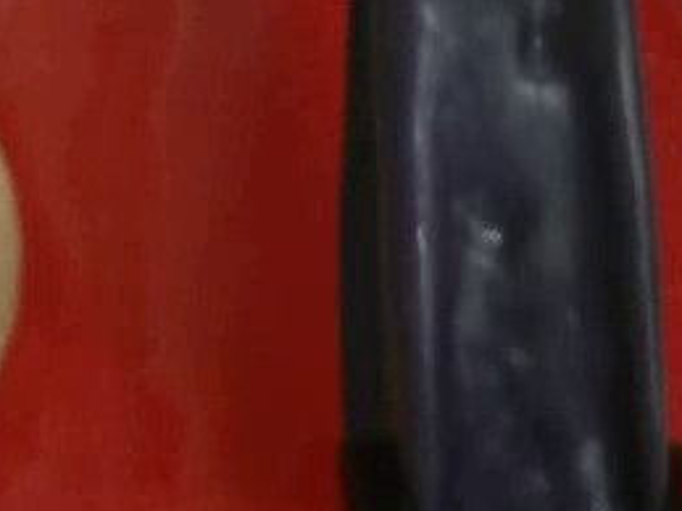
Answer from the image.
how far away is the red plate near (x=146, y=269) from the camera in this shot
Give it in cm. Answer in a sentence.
The distance from the camera to the red plate near (x=146, y=269) is 27.0 centimeters.
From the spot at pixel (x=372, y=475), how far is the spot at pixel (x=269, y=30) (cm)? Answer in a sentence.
From the spot at pixel (x=372, y=475) to the spot at pixel (x=269, y=30) it is 12.5 centimeters.
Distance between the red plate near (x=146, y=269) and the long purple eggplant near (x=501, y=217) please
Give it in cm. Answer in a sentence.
The long purple eggplant near (x=501, y=217) lies at a distance from the red plate near (x=146, y=269) of about 11.5 centimeters.
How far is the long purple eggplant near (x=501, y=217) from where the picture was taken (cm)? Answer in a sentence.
The distance from the camera to the long purple eggplant near (x=501, y=217) is 16.6 centimeters.
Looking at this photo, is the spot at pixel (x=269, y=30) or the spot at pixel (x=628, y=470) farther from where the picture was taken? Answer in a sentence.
Seen from the camera, of the spot at pixel (x=269, y=30) and the spot at pixel (x=628, y=470) the further one is the spot at pixel (x=269, y=30).
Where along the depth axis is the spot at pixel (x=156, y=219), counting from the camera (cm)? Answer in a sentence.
The spot at pixel (x=156, y=219) has a depth from the camera of 27.0 centimeters.
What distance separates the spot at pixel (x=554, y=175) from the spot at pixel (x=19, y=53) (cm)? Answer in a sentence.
The vector from the spot at pixel (x=554, y=175) to the spot at pixel (x=19, y=53) has a length of 13.4 centimeters.
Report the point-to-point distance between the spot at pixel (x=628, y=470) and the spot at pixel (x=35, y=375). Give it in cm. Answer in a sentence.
From the spot at pixel (x=628, y=470) to the spot at pixel (x=35, y=375) it is 13.2 centimeters.
